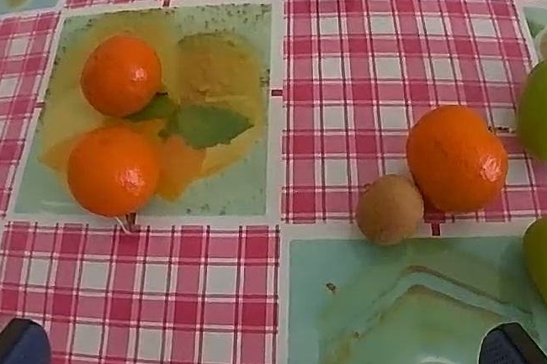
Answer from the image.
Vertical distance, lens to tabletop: 7 in
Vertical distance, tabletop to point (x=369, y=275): 0 in
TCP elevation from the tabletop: 2 in
